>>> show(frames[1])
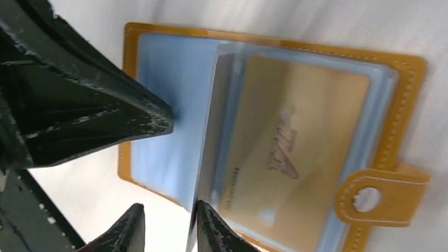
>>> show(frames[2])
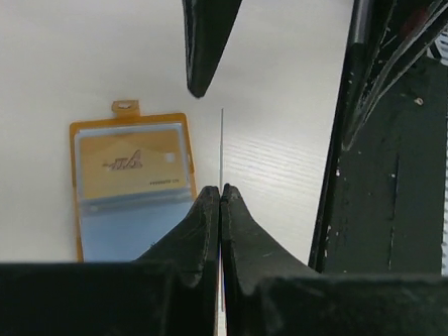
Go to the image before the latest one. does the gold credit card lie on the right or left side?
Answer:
Right
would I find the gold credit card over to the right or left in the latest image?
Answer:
Left
